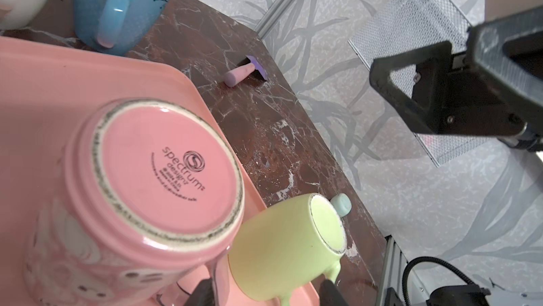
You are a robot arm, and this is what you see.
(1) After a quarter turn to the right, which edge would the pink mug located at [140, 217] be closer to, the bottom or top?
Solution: top
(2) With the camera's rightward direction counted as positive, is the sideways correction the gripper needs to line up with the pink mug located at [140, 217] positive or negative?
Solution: negative
